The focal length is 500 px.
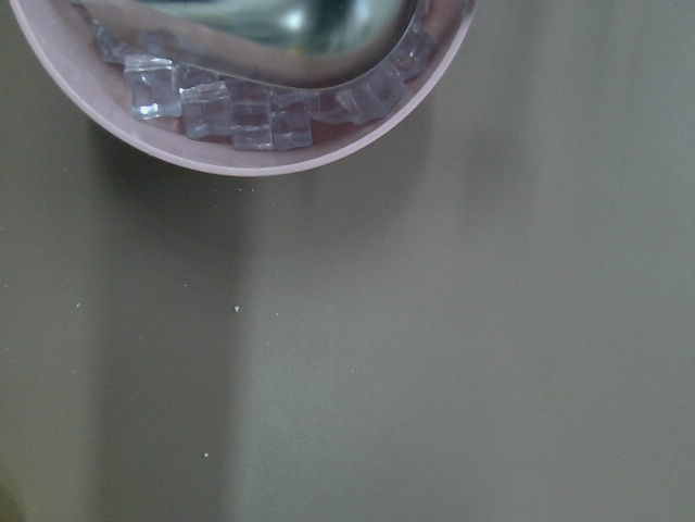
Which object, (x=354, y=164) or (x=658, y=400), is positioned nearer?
(x=354, y=164)

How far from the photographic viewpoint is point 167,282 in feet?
1.03

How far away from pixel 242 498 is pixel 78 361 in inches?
5.45

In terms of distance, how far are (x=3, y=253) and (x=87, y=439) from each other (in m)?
0.13

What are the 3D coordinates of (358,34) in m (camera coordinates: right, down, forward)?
(0.004, -0.092, 0.205)

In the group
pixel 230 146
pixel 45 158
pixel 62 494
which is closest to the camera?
pixel 230 146

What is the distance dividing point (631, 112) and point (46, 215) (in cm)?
36.8

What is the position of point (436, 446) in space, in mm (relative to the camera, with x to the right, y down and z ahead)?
(58, 124, 332)

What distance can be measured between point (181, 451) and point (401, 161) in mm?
234

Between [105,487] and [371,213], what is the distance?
0.818 ft

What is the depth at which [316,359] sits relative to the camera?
323 mm

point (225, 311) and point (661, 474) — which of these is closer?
point (225, 311)

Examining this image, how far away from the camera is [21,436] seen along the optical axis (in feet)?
1.06

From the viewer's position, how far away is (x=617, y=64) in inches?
12.17

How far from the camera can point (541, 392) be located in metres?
0.33

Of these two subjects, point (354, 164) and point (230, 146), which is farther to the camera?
point (354, 164)

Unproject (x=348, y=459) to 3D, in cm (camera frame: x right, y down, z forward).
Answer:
(-0.1, 13.2, 33.1)

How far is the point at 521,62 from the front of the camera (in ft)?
1.01

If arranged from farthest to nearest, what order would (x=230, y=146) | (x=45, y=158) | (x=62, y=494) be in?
(x=62, y=494)
(x=45, y=158)
(x=230, y=146)

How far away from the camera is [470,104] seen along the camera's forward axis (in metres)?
0.31

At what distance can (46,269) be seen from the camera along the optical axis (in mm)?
312

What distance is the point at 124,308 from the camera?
1.037 ft
